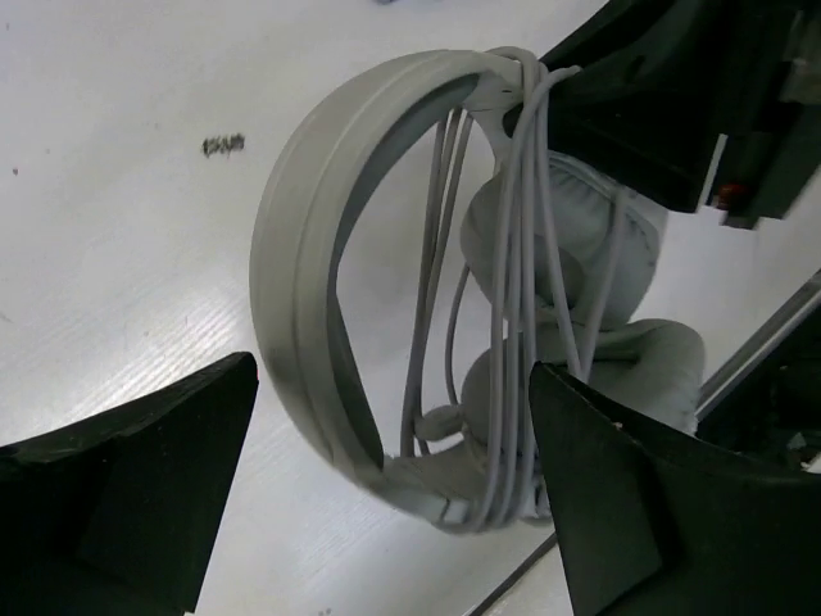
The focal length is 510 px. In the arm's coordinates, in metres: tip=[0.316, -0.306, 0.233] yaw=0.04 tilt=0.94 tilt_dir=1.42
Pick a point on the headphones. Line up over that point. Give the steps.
Headphones: pixel (529, 243)
Where the gripper would land: (327, 345)
Offset right in the image ≈ 0.049 m
Offset up in the image ≈ 0.041 m
Image right, in the arm's axes = (cos(yaw), sin(yaw)) = (cos(0.04), sin(0.04)) = (0.999, 0.040)
Image up, in the arm's axes = (-sin(yaw), cos(yaw)) = (-0.040, 0.999)
Move = offset right * image right + offset up * image up = 0.049 * (0.999, 0.040) + 0.041 * (-0.040, 0.999) = (0.047, 0.043) m
Goal = tip + move = (0.316, -0.306) + (0.047, 0.043) = (0.363, -0.263) m
Distance to move = sqrt(0.047^2 + 0.043^2) = 0.064 m
Lined up already (within 0.02 m)? 0.064 >= 0.02, so no
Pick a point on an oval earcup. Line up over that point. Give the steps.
Oval earcup: pixel (583, 193)
Where the gripper would land: (327, 345)
Offset right in the image ≈ 0.079 m
Offset up in the image ≈ 0.064 m
Image right, in the arm's axes = (cos(yaw), sin(yaw)) = (cos(0.04), sin(0.04)) = (0.999, 0.040)
Image up, in the arm's axes = (-sin(yaw), cos(yaw)) = (-0.040, 0.999)
Move = offset right * image right + offset up * image up = 0.079 * (0.999, 0.040) + 0.064 * (-0.040, 0.999) = (0.076, 0.067) m
Goal = tip + move = (0.316, -0.306) + (0.076, 0.067) = (0.392, -0.239) m
Distance to move = sqrt(0.076^2 + 0.067^2) = 0.101 m
Lined up already (within 0.02 m)? 0.101 >= 0.02, so no
